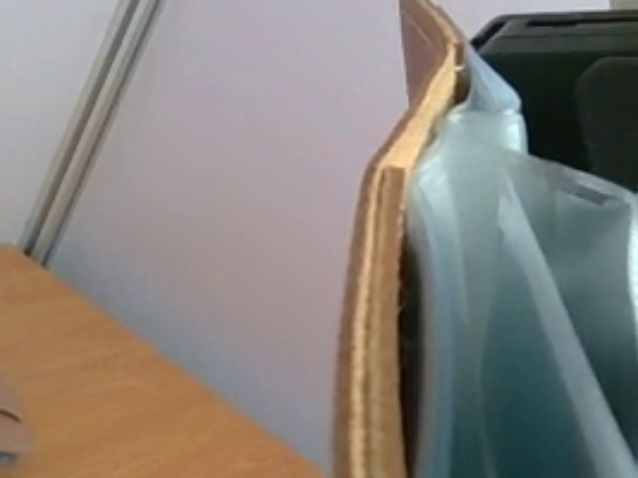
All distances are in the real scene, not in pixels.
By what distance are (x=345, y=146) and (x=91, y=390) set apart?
0.316m

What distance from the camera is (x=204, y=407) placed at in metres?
0.868

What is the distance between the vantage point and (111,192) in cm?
98.5

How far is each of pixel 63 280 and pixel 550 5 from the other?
55.0 cm

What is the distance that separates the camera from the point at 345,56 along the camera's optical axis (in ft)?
2.865

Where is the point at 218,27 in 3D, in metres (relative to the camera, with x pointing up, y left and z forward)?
(0.202, 0.095, 0.922)

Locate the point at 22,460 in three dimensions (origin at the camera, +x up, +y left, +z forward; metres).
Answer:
(-0.159, 0.212, 0.673)

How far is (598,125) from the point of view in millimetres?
129

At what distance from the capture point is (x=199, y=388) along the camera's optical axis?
89.3cm

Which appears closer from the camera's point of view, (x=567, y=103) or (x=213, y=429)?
(x=567, y=103)

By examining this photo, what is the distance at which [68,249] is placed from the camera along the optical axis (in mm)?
1012

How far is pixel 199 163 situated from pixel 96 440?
1.031ft

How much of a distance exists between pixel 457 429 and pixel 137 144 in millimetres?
916

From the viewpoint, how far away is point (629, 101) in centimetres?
12.8

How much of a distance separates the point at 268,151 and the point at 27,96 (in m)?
0.231

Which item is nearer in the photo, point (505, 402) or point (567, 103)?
point (505, 402)

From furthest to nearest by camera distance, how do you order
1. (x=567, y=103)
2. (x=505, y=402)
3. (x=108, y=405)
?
1. (x=108, y=405)
2. (x=567, y=103)
3. (x=505, y=402)

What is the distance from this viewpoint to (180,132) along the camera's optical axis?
947 mm

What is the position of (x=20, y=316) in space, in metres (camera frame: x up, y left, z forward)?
(-0.072, 0.270, 0.861)

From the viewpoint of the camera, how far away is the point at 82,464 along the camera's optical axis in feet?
2.305

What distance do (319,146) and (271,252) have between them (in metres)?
0.112

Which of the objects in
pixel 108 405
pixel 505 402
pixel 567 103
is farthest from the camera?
pixel 108 405
